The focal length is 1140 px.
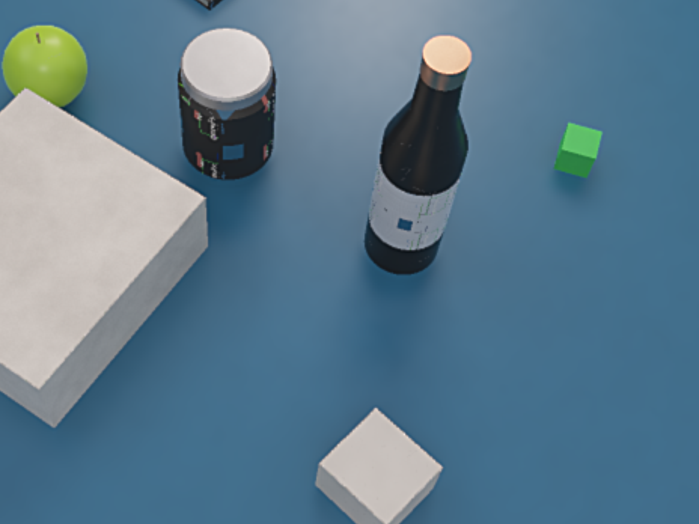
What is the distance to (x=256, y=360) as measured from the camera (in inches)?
33.67

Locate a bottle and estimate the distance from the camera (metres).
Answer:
(421,164), 0.776 metres

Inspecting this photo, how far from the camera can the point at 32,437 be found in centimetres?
81.0

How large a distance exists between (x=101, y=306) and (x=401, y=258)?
23.5 centimetres

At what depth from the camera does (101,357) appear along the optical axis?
0.824 metres

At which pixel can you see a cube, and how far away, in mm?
(577, 149), 941 mm

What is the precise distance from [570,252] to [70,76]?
428mm

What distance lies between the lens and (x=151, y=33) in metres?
1.002

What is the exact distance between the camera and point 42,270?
797 mm

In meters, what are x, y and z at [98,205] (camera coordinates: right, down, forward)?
(-0.183, -0.041, 0.827)

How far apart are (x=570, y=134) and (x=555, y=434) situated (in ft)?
0.839

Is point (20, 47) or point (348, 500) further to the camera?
point (20, 47)

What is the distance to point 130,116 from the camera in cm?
95.6

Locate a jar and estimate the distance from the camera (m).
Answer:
[226,103], 0.842 m

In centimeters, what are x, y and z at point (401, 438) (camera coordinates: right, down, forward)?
(3.6, 12.2, 78.4)

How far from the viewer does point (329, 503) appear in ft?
2.641

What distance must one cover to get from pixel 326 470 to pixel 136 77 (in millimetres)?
402

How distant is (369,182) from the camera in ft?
3.094

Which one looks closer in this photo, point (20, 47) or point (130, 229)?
point (130, 229)

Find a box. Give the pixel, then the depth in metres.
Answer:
(377, 475), 0.770 metres
